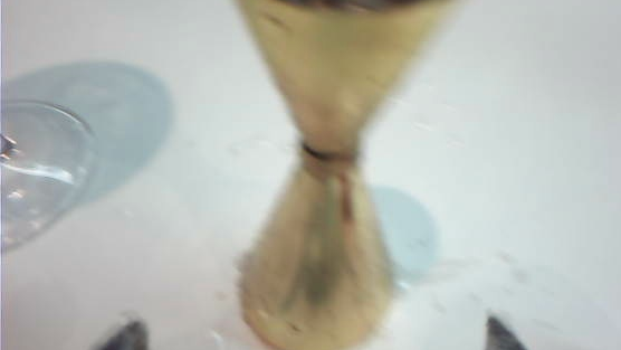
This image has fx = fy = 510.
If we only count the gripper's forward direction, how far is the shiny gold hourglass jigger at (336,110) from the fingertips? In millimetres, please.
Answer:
approximately 15 millimetres
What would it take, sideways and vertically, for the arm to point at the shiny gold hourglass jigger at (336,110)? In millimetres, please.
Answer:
right 4 millimetres, up 38 millimetres
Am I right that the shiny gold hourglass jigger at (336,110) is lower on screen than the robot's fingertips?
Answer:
no
